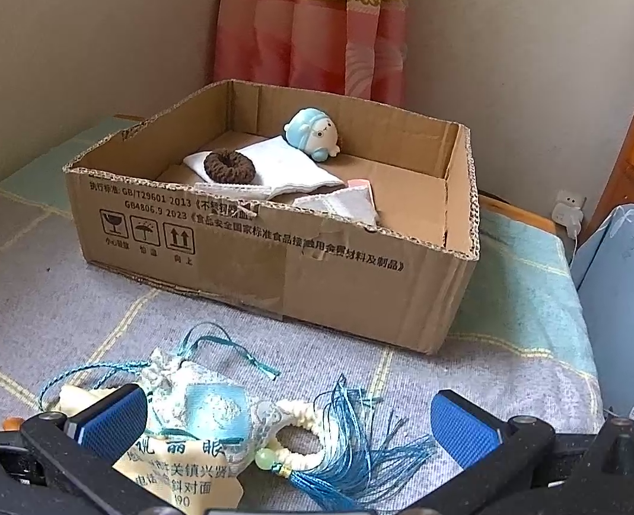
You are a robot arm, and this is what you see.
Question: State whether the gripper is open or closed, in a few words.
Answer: It is open.

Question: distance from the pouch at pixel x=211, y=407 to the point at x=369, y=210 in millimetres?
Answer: The distance of the pouch at pixel x=211, y=407 from the point at x=369, y=210 is about 185 mm.

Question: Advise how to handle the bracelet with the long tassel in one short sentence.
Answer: Grip it by the beaded loop and lift slowly so the tassel's threads don't snag.

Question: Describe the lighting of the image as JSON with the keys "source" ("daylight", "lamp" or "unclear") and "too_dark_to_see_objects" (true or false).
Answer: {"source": "unclear", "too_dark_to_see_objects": false}

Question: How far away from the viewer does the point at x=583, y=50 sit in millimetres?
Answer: The point at x=583, y=50 is at a depth of 884 mm.

